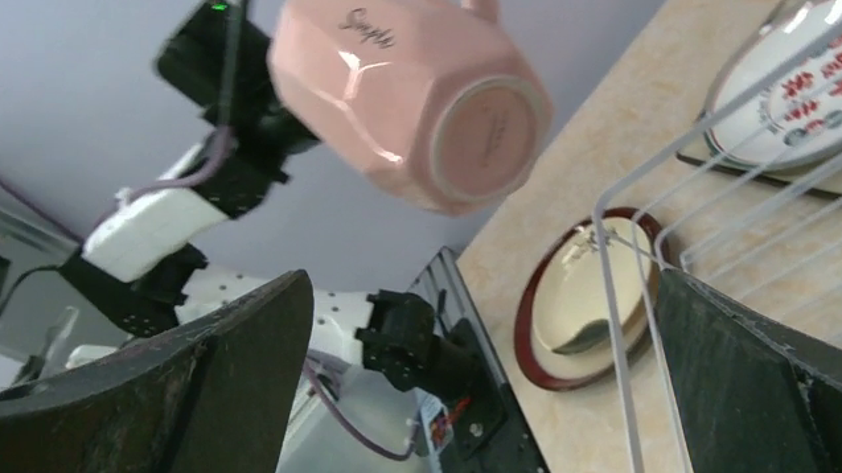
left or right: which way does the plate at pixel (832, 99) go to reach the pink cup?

Left

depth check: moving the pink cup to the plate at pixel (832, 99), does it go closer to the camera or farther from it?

Farther

